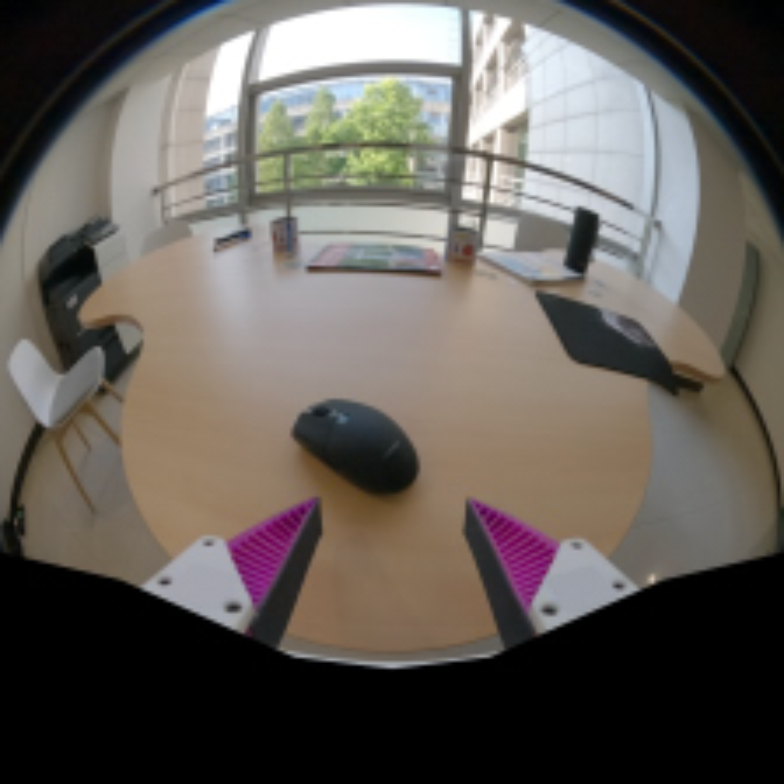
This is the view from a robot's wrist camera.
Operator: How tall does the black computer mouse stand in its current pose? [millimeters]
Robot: 36 millimetres
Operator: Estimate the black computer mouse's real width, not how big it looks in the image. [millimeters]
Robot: 53 millimetres
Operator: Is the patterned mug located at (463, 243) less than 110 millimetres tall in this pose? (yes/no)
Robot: Yes
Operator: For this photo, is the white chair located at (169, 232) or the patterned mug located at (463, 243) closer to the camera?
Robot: The patterned mug
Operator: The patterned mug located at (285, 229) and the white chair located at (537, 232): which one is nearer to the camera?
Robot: The patterned mug
